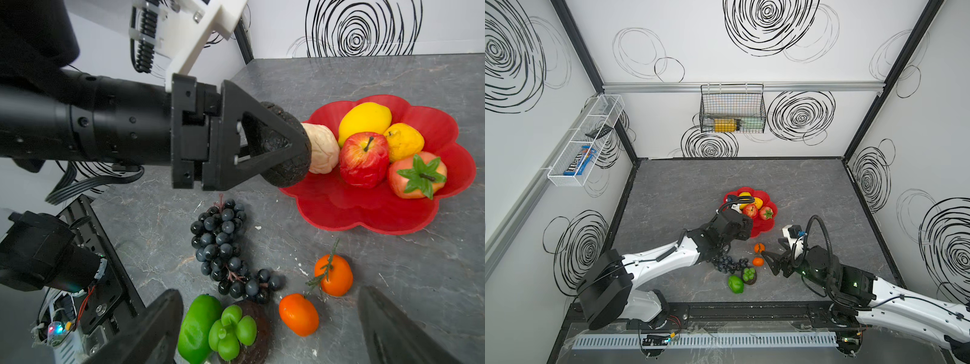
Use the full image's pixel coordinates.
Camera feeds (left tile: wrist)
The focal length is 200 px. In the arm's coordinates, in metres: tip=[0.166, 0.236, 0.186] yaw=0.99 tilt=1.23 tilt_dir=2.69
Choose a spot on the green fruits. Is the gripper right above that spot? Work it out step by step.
Green fruits: pixel (199, 324)
Spot straight below the gripper: (324, 343)
Error right in the image ≈ -0.129 m
Error up in the image ≈ 0.017 m
Image right, in the arm's axes = (cos(yaw), sin(yaw)) = (cos(0.99), sin(0.99)) = (0.549, 0.836)
Image up, in the arm's axes = (-sin(yaw), cos(yaw)) = (-0.836, 0.549)
Move = error right × image right + error up × image up = -0.129 × (0.549, 0.836) + 0.017 × (-0.836, 0.549) = (-0.085, -0.099) m
Goal = tip + move = (0.166, 0.236) + (-0.085, -0.099) = (0.081, 0.137) m
Length of the move = √((-0.085)² + (-0.099)²) = 0.130 m
Lined up (within 0.02 m)? 0.130 ≥ 0.02, so no
